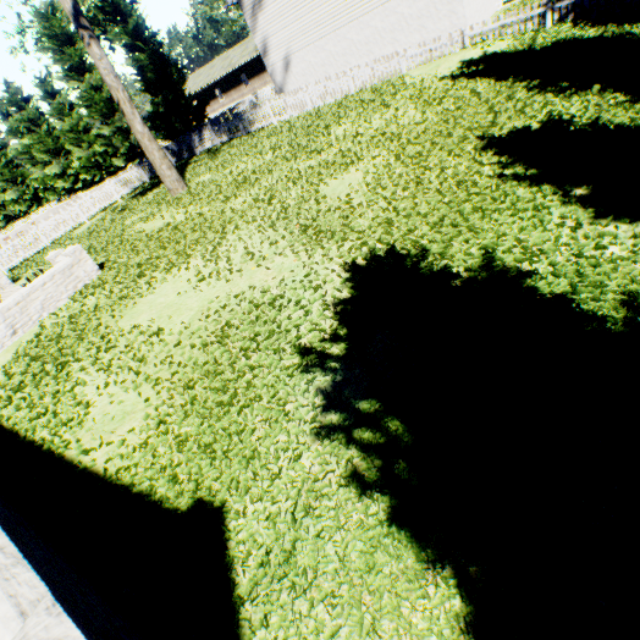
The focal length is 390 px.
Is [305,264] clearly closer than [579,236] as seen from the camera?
No

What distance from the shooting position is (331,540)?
3.35 metres

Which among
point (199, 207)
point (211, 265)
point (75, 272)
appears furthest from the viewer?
point (199, 207)

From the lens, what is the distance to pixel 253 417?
4.59 meters

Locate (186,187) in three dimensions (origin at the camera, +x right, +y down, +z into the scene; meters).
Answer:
(-5.83, -5.76, 16.39)

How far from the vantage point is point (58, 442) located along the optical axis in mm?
5302

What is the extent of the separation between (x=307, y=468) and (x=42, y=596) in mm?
2269

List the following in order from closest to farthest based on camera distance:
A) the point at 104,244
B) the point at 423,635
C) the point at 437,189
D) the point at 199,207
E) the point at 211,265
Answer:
the point at 423,635 < the point at 437,189 < the point at 211,265 < the point at 199,207 < the point at 104,244

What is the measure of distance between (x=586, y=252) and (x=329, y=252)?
3.73 m

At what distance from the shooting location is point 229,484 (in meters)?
3.97

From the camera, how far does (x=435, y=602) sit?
2858 millimetres

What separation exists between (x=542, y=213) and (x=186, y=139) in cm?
2632

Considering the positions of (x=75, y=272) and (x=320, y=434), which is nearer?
(x=320, y=434)

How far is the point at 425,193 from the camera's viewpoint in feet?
24.5

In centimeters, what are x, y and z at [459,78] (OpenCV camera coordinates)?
(439, -764, 1230)

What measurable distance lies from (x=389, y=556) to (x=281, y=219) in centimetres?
711

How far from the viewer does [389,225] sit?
6.93 meters

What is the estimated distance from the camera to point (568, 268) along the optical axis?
4883 mm

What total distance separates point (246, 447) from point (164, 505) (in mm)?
974

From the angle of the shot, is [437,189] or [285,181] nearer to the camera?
[437,189]

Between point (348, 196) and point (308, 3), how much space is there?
15.5 metres

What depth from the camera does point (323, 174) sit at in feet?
32.8

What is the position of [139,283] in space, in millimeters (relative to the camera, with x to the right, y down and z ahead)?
(-4217, -848, 8847)
